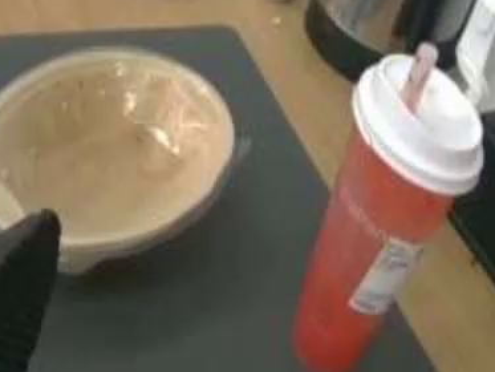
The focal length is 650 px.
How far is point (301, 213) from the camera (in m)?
0.612
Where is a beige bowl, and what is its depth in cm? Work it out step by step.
Location: (100, 149)
Opposite edges: (61, 56), (133, 253)
Span in the image = sqrt((133 - 61)^2 + (253 - 56)^2) = 210 px
Actual span: about 15.6 cm
Distance = focal length * actual span / span in the image = 650 * 15.6 / 210 = 48.3 cm
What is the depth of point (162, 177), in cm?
54.2
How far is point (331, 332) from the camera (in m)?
0.479
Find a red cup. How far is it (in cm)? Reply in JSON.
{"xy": [382, 222], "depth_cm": 41.4}
